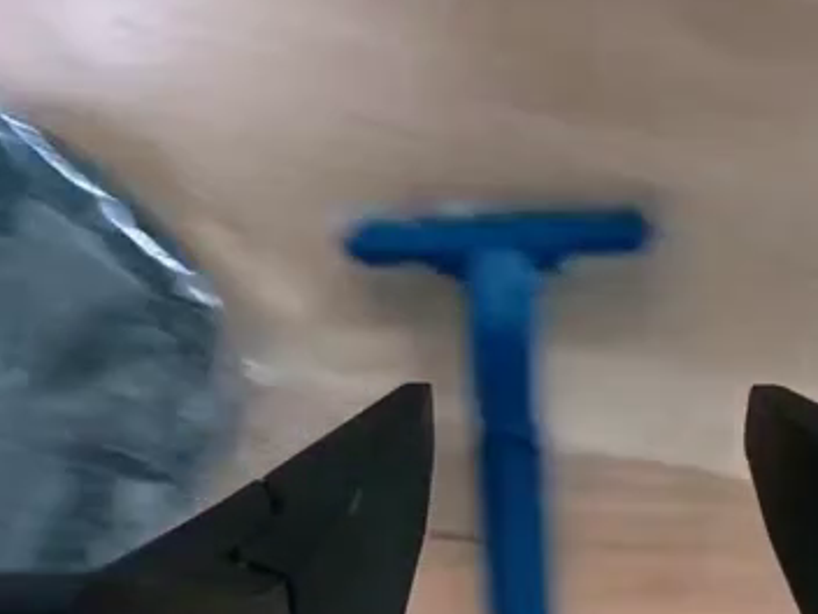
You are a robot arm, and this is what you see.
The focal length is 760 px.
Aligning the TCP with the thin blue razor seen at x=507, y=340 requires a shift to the left.
